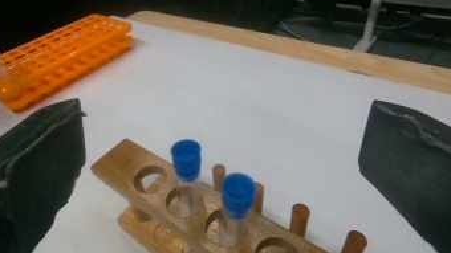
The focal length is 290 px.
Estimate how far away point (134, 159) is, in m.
0.206
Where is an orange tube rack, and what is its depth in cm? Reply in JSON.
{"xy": [51, 61], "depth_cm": 44.3}
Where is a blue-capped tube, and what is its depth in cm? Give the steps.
Location: (238, 184)
Endpoints: (223, 208), (249, 210)
Size in pixels = sqrt((249 - 223)^2 + (210 - 208)^2) = 26 px
Actual size ≈ 1.3 cm
Depth = focal length * actual size / size in pixels = 290 * 1.3 / 26 = 14.5 cm
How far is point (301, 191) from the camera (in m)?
0.263
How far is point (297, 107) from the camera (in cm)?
35.5
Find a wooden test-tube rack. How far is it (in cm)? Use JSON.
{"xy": [125, 163], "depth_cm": 20.4}
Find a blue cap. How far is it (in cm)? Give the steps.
Location: (185, 150)
Endpoints: (186, 139), (186, 180)
Size in pixels = 180 - 139 = 41 px
Actual size ≈ 2.2 cm
Depth = focal length * actual size / size in pixels = 290 * 2.2 / 41 = 15.6 cm
